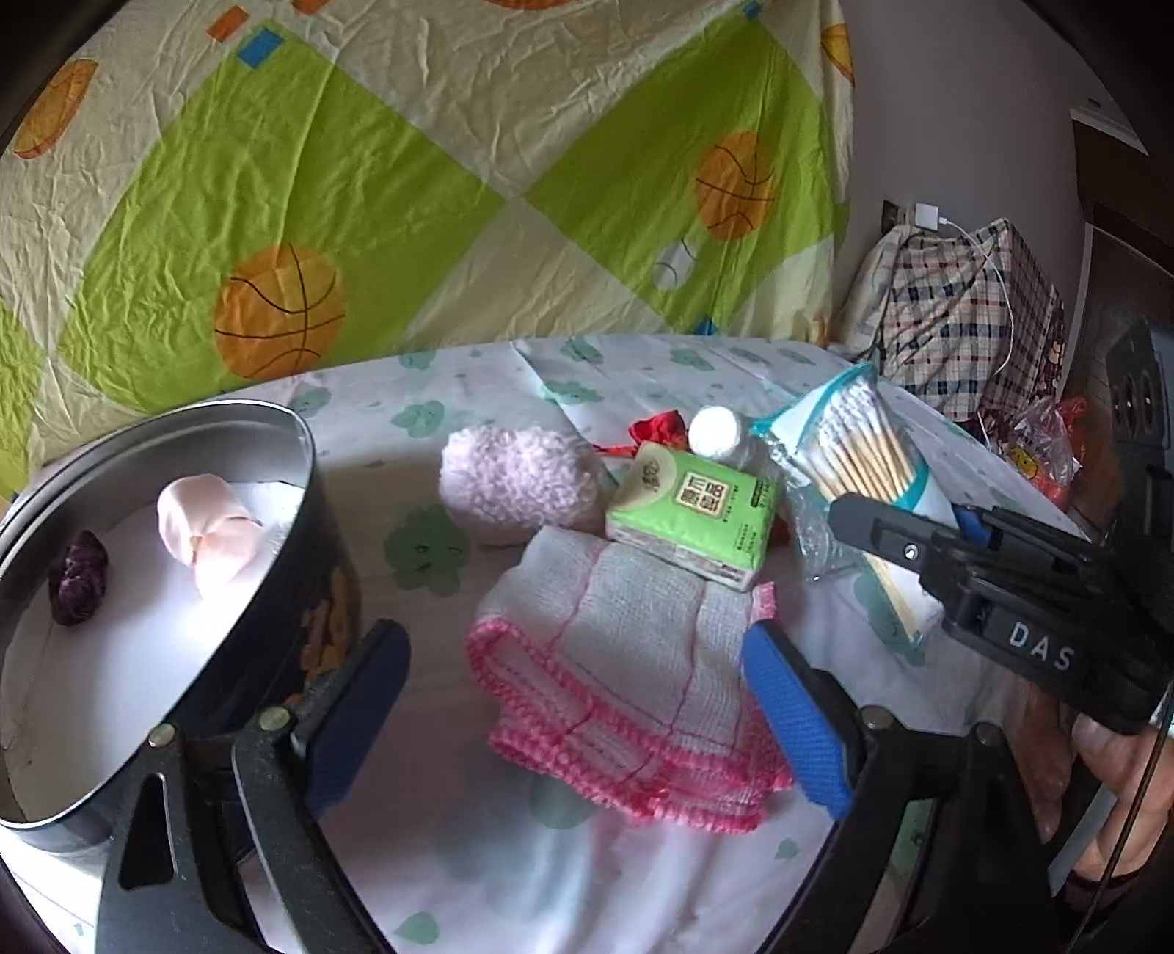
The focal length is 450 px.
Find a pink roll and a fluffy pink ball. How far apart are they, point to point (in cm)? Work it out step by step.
Pink roll: pixel (207, 528), depth ≈ 15.1 cm
Fluffy pink ball: pixel (515, 476), depth ≈ 16.9 cm
Difference in the image plane ≈ 14.3 cm
Depth difference = 16.9 - 15.1 = 1.8 cm
Distance = sqrt(difference in the image plane^2 + depth difference^2) = sqrt(14.3^2 + 1.8^2) = 14.4 cm
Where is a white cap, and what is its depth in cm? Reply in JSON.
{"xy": [715, 433], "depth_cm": 21.3}
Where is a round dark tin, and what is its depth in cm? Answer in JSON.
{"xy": [310, 574], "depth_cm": 12.8}
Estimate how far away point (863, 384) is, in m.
0.137
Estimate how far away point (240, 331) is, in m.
0.333
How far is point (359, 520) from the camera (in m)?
0.231
